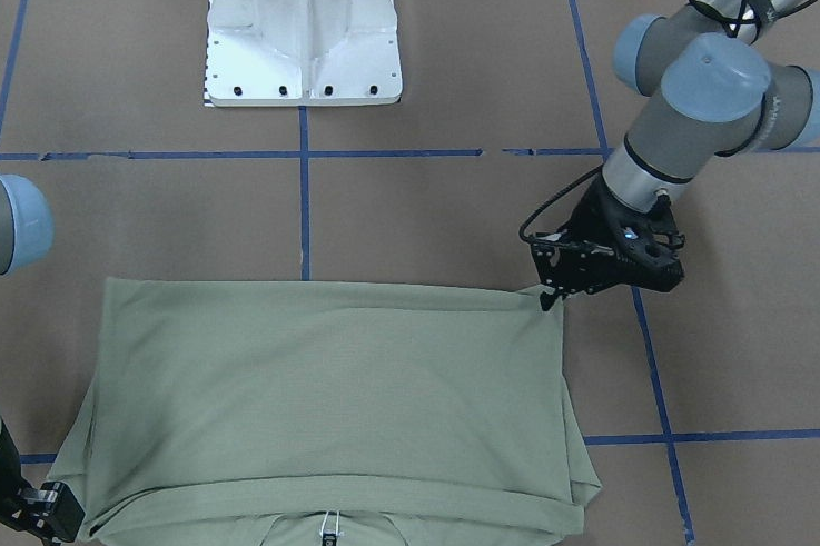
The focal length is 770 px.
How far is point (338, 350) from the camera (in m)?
0.87
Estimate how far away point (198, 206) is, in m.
0.96
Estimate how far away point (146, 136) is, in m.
1.01
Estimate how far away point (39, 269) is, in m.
0.92
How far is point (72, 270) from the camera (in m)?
0.92
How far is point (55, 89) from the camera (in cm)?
102.2
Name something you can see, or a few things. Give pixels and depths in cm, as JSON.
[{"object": "white pedestal base", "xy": [289, 22], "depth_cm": 97.6}]
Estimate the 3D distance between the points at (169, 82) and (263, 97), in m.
0.13
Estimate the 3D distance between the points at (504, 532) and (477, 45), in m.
0.69
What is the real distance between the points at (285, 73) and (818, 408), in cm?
77.9
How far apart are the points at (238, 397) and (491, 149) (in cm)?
47.5
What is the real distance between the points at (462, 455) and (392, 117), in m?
0.47
